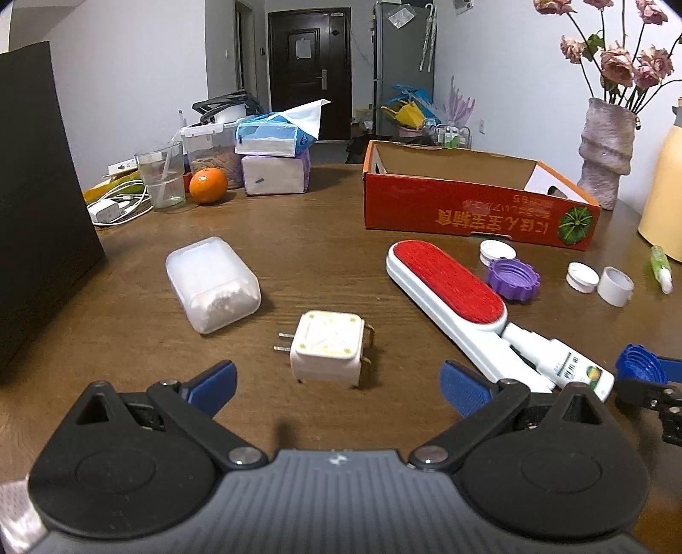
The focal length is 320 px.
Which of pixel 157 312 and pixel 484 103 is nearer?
pixel 157 312

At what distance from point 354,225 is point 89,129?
3.350m

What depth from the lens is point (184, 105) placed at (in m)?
2.165

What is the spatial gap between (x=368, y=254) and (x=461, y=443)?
28.3cm

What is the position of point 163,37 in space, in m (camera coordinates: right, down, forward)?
(-1.493, -2.086, 1.757)

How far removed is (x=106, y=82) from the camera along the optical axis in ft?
6.189

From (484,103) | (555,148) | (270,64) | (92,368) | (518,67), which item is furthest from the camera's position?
(270,64)

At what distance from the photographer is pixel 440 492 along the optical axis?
0.047 metres

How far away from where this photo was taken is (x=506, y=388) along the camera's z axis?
92 millimetres

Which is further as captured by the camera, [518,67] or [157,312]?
[518,67]

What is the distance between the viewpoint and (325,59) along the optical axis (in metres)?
3.695

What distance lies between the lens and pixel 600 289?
0.270m

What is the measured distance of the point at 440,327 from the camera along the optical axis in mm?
235

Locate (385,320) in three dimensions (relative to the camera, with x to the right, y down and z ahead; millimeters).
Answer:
(37, 29, 255)

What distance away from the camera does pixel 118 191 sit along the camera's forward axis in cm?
51.3

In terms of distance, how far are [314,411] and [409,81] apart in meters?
3.115
